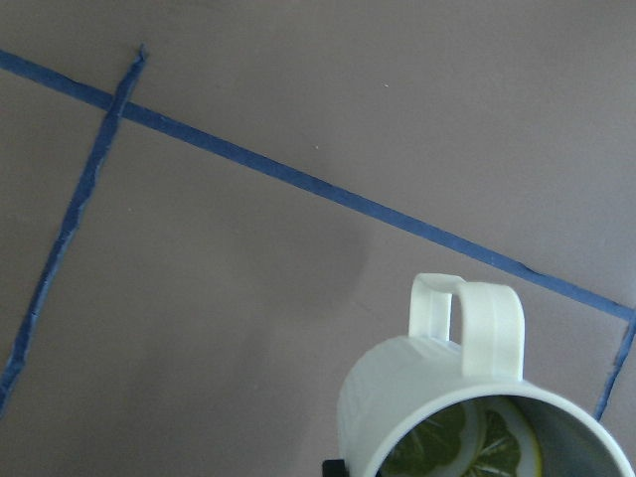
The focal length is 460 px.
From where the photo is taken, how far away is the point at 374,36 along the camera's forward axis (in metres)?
0.30

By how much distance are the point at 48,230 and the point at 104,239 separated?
32mm

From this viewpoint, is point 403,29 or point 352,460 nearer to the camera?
point 352,460

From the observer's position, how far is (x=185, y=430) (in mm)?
297

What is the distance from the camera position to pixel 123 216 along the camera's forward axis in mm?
278

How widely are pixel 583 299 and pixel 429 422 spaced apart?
231 millimetres

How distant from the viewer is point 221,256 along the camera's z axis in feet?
0.96

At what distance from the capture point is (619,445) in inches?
14.21

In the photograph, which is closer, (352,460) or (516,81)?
(352,460)

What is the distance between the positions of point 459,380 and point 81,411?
24.1cm

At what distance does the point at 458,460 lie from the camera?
0.569 feet

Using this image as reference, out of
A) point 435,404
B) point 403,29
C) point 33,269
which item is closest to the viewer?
point 435,404

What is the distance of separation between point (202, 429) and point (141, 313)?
8.6 centimetres

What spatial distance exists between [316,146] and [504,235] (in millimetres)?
147

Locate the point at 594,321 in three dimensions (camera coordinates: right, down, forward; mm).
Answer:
(207, 60, 346)

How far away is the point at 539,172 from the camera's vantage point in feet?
1.07

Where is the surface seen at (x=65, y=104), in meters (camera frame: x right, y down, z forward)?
(-0.147, -0.079, 0.267)

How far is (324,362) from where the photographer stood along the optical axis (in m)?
0.31

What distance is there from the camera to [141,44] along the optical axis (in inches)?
10.69

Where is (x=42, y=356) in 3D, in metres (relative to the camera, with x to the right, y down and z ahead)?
(-0.166, 0.069, 0.276)

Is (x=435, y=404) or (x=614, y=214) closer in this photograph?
(x=435, y=404)

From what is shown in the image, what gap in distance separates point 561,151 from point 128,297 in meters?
0.31

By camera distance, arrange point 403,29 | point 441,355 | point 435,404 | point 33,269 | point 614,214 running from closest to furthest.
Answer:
point 435,404, point 441,355, point 33,269, point 403,29, point 614,214
